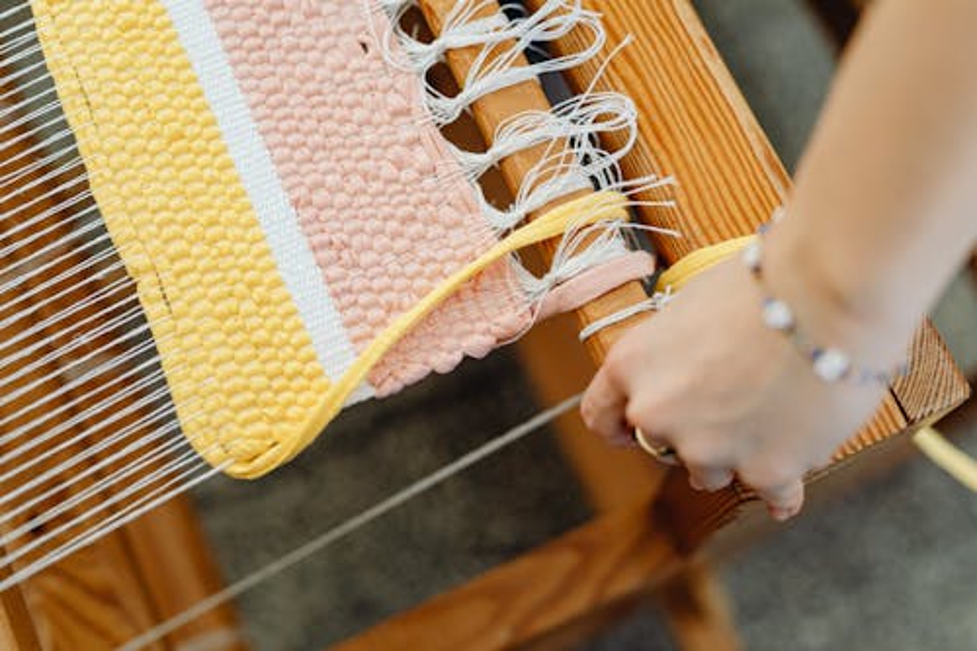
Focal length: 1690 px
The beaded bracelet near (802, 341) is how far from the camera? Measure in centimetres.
about 53.3 cm
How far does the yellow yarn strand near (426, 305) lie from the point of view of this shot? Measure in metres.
about 0.649 m
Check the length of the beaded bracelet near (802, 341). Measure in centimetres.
about 5.9 cm
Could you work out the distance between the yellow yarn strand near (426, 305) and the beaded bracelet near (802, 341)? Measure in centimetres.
about 16.9 cm
